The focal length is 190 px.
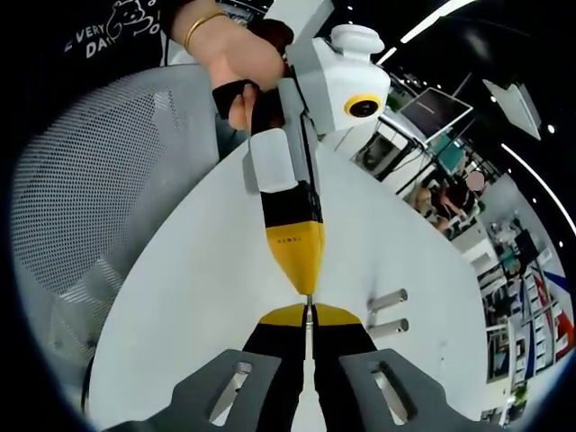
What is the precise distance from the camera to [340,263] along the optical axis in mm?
287

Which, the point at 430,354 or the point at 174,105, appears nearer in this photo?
the point at 174,105

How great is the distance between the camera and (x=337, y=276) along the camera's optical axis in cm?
26.8

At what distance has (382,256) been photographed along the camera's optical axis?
34.5cm

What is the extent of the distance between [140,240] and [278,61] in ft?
0.927

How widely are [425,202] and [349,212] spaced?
6.667 feet

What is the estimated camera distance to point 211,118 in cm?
24.2

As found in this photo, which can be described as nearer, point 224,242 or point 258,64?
point 258,64

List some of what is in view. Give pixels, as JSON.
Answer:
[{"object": "thin cotter pin", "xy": [309, 316]}]

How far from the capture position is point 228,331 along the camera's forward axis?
16.3cm

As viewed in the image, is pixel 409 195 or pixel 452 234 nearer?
pixel 409 195

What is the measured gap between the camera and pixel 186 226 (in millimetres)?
206

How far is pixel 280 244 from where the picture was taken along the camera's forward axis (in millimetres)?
97

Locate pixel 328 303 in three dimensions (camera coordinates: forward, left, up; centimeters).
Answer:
(23.6, -3.9, -11.3)

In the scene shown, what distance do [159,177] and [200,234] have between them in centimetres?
10.5

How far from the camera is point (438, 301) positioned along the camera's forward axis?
0.356 metres

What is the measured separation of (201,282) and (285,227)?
14.6cm

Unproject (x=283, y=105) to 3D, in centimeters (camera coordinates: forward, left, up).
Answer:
(8.6, 0.9, 5.9)
